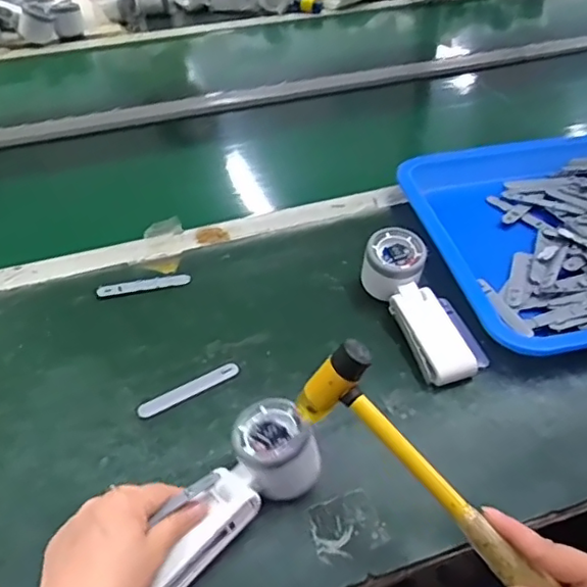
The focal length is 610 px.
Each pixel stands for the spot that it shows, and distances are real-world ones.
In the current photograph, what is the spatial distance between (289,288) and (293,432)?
0.23m

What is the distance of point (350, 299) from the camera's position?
62.8cm

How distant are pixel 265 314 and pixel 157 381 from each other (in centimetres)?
12.8

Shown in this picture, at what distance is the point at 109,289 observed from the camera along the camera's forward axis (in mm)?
642

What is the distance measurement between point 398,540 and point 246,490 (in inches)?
4.55

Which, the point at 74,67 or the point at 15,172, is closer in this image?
the point at 74,67

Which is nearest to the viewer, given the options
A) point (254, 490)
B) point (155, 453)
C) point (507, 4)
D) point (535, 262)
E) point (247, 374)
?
point (254, 490)

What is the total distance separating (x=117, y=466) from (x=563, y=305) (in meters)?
0.43

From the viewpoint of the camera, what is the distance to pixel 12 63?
120.9 cm

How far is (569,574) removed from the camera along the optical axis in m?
0.35

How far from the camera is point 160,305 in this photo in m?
0.63

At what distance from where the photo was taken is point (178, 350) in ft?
1.93

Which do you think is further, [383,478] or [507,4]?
[507,4]

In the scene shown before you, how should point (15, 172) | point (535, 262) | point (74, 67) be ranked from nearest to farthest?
1. point (535, 262)
2. point (74, 67)
3. point (15, 172)

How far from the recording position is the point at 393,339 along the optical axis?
0.59 m

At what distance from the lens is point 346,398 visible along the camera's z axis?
39.9 cm

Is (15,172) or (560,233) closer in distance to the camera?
(560,233)

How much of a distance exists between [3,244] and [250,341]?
1.58m

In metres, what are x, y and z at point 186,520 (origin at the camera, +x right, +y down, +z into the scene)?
(-0.072, 0.152, 0.402)

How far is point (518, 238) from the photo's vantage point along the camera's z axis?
67.9 cm

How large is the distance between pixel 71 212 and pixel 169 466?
65.42 inches

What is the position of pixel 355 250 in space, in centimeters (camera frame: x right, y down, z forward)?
(6.9, -4.7, 67.0)

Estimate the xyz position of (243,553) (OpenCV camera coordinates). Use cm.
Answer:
(-3.6, 18.7, 42.8)
